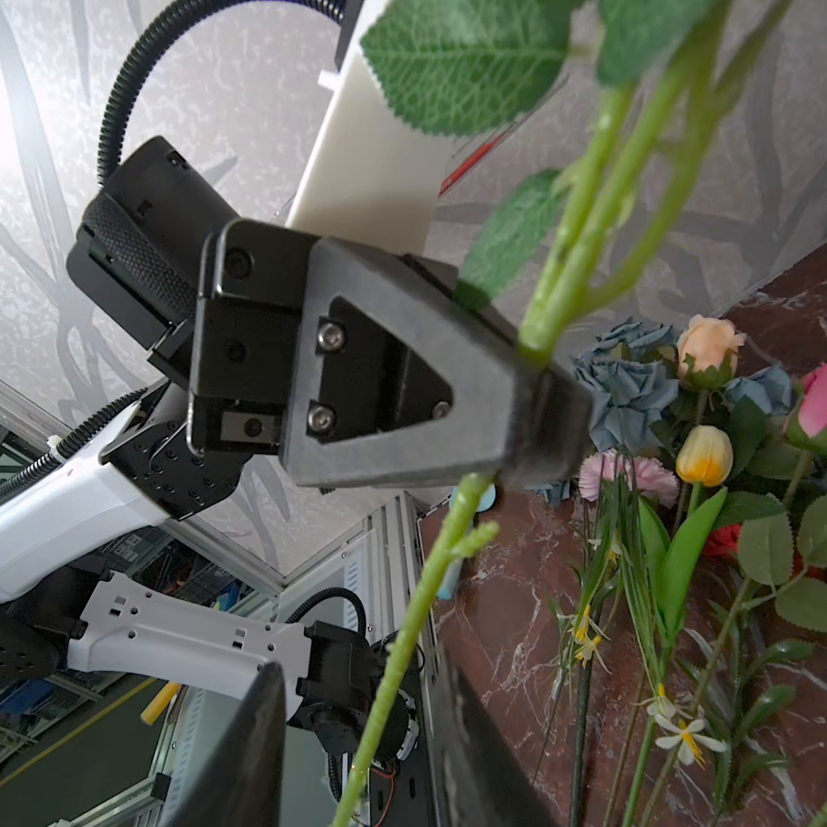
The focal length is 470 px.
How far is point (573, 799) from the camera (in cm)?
34.6
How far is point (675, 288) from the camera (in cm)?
57.2
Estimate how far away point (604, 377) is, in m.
0.38
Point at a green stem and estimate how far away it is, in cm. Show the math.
Position in the image: (805, 455)
Edge pixels: (786, 509), (808, 450)
Apparent size = sqrt((808 - 786)^2 + (509 - 450)^2) = 63 px
True size ≈ 4.2 cm
Depth = focal length * true size / apparent size = 470 * 4.2 / 63 = 31.3 cm
